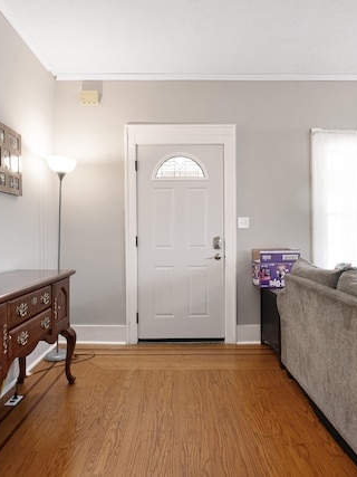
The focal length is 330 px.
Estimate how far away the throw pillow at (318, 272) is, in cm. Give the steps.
Opposite edges: (291, 267), (338, 278)
Actual size ≈ 30.2 cm
Size in pixels = √((338 - 291)² + (278 - 267)²) = 48 px
Depth = focal length × actual size / size in pixels = 330 × 30.2 / 48 = 207.6 cm
